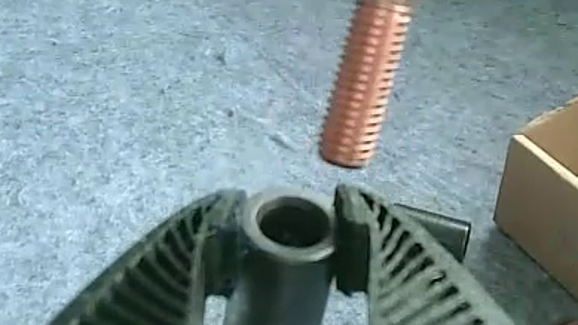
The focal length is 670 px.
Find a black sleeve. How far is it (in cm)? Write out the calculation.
Location: (280, 299)
Endpoints: (232, 291), (326, 307)
Span in pixels = √((326 − 232)² + (307 − 291)²) = 95 px
Real span ≈ 1.7 cm
Distance from the camera = focal length × real span / span in pixels = 670 × 1.7 / 95 = 12.0 cm
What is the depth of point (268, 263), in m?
0.110
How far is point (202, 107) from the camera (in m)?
0.370
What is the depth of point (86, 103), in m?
0.373
